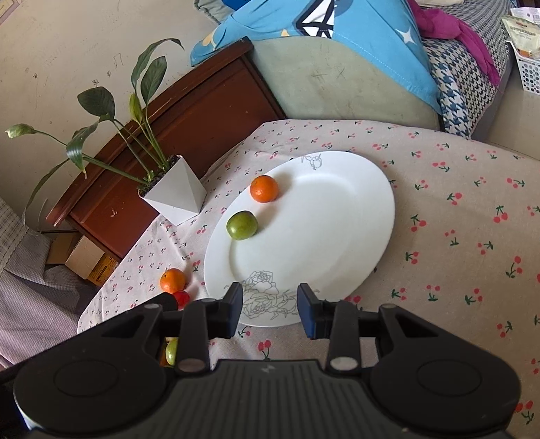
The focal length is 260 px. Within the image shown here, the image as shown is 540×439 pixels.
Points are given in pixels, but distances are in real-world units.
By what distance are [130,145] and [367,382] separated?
0.429m

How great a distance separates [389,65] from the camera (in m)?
0.253

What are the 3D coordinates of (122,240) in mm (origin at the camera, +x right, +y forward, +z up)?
(-280, 434, -39)

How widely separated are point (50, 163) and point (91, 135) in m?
0.172

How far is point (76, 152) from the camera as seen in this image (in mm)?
190

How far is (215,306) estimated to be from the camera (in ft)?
0.318

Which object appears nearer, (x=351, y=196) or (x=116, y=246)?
(x=351, y=196)

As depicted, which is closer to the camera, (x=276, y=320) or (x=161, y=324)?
(x=161, y=324)

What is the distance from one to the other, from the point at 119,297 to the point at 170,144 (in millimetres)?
281

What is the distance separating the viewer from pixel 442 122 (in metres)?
0.302

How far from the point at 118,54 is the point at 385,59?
0.768 meters

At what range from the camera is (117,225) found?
41.9 cm

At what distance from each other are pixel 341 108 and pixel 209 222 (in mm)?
279

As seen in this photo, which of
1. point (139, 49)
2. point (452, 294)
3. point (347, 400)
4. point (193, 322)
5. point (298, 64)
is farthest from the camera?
point (139, 49)

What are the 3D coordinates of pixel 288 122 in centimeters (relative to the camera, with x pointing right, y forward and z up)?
(3.3, 44.6, 17.5)

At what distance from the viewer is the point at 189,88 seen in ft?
1.286

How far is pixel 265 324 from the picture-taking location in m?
0.185

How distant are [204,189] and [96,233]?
0.225 m

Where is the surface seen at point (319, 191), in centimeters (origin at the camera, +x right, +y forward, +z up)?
(5.2, 26.8, 2.9)

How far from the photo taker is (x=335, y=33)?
10.47 inches

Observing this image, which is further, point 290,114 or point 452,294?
point 290,114

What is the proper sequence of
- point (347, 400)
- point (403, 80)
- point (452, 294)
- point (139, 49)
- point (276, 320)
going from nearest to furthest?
point (347, 400), point (452, 294), point (276, 320), point (403, 80), point (139, 49)

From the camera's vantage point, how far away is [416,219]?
0.621 ft
